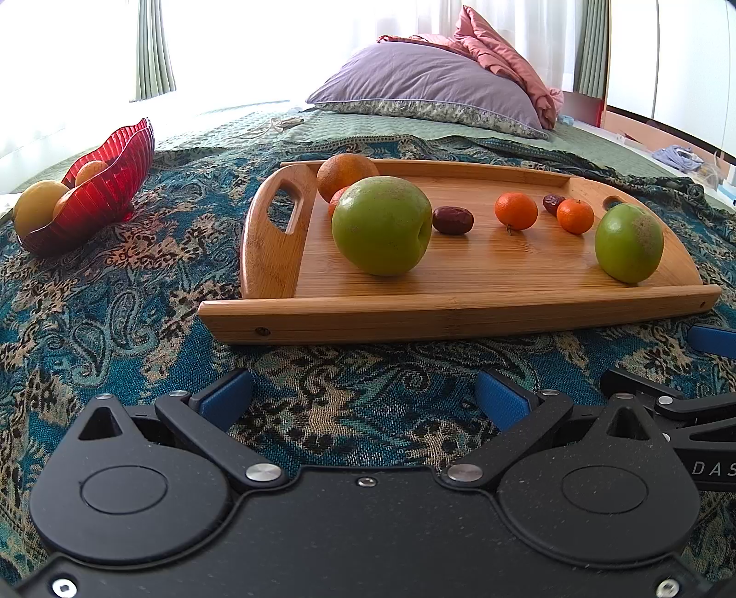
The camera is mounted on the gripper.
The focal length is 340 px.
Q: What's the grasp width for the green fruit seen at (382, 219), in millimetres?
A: Best guess: 54 millimetres.
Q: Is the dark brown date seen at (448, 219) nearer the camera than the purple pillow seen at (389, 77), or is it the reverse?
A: Looks like the dark brown date.
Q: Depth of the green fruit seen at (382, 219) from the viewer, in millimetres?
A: 174 millimetres or so.
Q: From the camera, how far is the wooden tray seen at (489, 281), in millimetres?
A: That's 206 millimetres.
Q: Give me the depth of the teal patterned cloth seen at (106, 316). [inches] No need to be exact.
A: That's 7 inches.
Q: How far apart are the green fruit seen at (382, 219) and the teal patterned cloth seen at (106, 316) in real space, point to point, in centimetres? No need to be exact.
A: That's roughly 19 centimetres.
